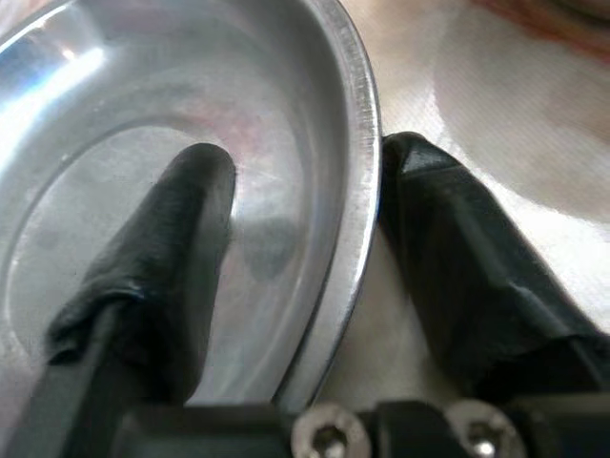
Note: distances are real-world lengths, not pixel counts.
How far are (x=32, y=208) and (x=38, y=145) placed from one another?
0.027 m

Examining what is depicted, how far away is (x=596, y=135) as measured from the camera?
0.081 meters

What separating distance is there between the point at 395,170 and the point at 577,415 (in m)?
0.046

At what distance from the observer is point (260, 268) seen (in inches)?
3.86

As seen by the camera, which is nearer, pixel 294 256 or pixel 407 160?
pixel 407 160

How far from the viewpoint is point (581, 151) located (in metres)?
0.081

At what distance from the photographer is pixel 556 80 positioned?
3.44 inches

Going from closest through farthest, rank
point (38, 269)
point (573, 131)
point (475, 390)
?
point (475, 390)
point (573, 131)
point (38, 269)

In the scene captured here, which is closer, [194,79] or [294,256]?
[294,256]

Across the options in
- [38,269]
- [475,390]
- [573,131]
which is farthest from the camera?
[38,269]

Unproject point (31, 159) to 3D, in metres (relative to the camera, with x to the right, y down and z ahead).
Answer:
(-0.109, -0.026, 0.154)

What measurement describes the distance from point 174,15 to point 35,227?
9.3cm

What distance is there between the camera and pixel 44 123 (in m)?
0.155

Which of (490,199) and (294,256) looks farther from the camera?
(294,256)

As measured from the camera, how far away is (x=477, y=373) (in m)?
0.060

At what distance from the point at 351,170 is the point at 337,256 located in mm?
16

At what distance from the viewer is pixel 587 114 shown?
0.083m

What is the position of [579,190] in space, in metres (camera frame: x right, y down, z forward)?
(0.057, -0.007, 0.079)

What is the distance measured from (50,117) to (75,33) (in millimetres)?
35

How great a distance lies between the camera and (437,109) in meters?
0.096

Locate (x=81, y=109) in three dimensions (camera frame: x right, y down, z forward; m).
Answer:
(-0.089, -0.046, 0.153)

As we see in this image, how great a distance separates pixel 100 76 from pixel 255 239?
0.105 m

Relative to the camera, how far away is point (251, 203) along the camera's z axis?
4.24 inches
